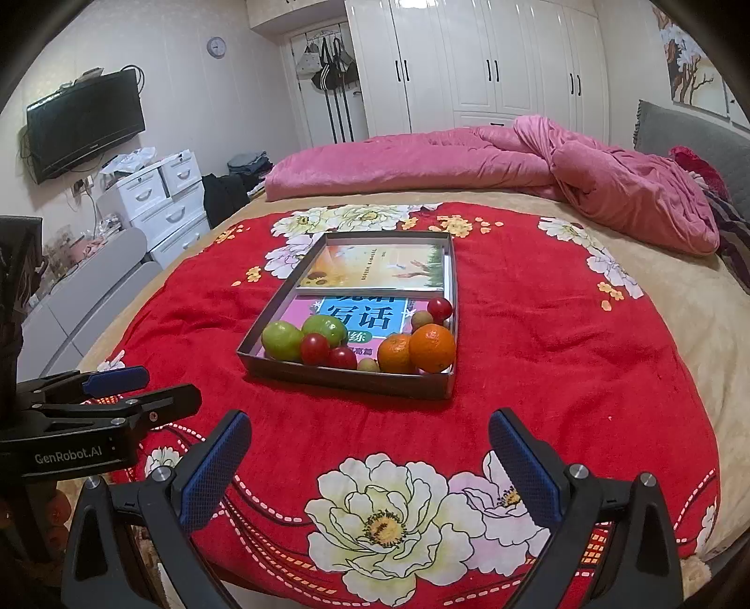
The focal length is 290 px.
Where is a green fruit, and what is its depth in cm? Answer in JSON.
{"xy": [280, 339], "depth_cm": 26.8}
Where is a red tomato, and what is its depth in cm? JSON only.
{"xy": [313, 347], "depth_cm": 26.1}
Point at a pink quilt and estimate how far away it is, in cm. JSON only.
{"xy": [483, 159], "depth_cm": 68.5}
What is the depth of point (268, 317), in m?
0.349
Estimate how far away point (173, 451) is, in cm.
23.4
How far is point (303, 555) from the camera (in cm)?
16.7
